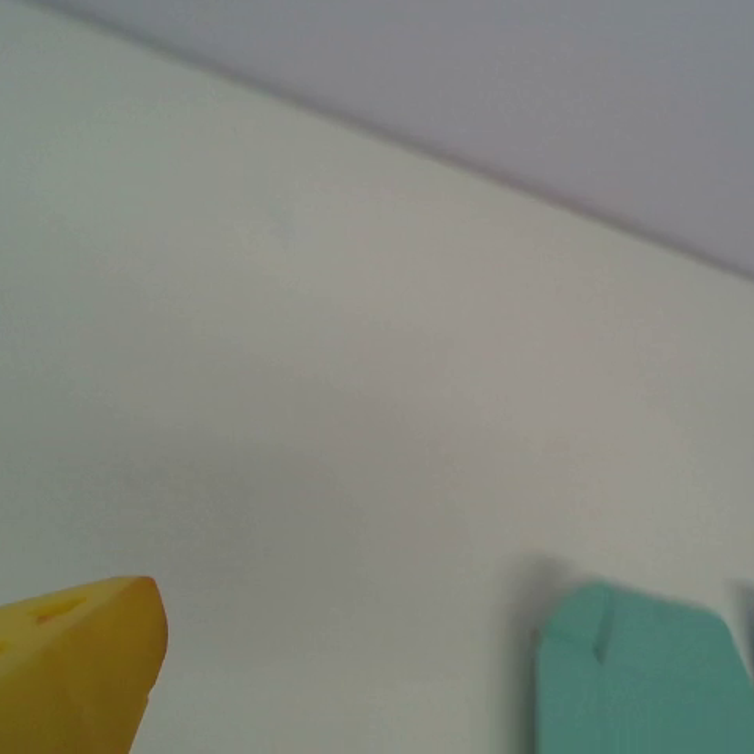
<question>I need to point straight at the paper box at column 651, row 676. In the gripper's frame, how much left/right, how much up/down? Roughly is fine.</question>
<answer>Go 9 cm to the right and 19 cm down.</answer>
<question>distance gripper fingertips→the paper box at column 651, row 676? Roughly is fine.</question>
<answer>Looks like 25 cm.</answer>
